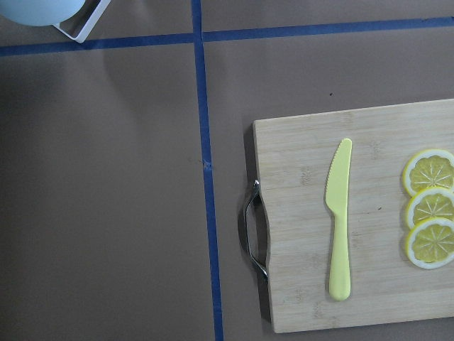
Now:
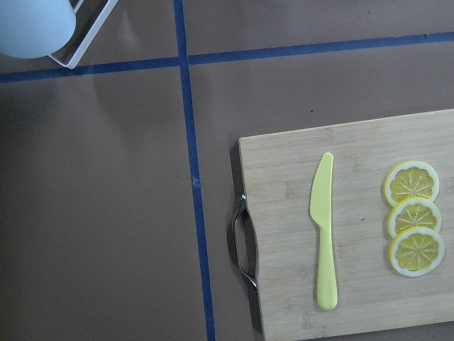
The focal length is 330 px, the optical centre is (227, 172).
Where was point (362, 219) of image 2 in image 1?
[379, 209]
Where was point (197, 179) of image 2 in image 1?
[209, 162]
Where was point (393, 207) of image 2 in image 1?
[412, 197]
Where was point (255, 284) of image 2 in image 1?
[266, 272]
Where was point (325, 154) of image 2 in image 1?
[343, 140]
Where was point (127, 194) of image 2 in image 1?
[135, 176]
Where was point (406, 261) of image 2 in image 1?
[422, 253]
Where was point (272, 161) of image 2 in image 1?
[288, 145]
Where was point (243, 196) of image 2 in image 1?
[257, 181]
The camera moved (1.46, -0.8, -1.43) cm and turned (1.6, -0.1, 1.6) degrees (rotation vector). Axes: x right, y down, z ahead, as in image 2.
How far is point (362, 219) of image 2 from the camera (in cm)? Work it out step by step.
Match in image 1: (379, 209)
Lens distortion: small
Corrected for the turn = (379, 209) rotated by (-1.6, 0.1, -1.6) degrees = (381, 214)
Shift in x = 381 - 362 = 19 px
Pixels from centre = 381 - 227 = 154 px
Depth = (focal length × move right - pixels from centre × move ahead) / shift = (330 × 1.46 - 154 × (-1.43)) / 19 = (481.8 - (-220.22)) / 19 = 702.02 / 19 = 36.9 cm
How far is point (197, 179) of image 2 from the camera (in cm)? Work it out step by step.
Match in image 1: (209, 162)
Lens distortion: small
Corrected for the turn = (209, 162) rotated by (-1.6, 0.1, -1.6) degrees = (209, 172)
Shift in x = 209 - 197 = 12 px
Pixels from centre = 209 - 227 = -18 px
Depth = (focal length × move right - pixels from centre × move ahead) / shift = (330 × 1.46 - (-18) × (-1.43)) / 12 = (481.8 - 25.74) / 12 = 456.06 / 12 = 38.0 cm
